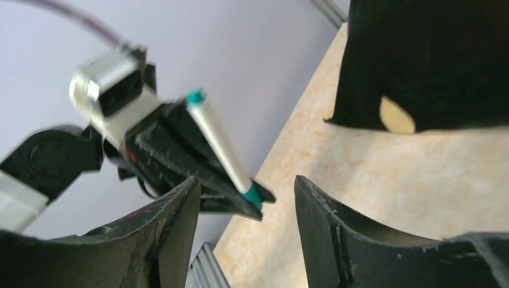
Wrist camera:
Prompt: Looking at the image, does the slim white pen barrel seen at (202, 112) sit to the right of the end effector?
Response: No

Prompt: What forward distance along the approach axis separates the fingertips from the slim white pen barrel seen at (202, 112)? (Unit: metres) Round it.
Response: 0.04 m

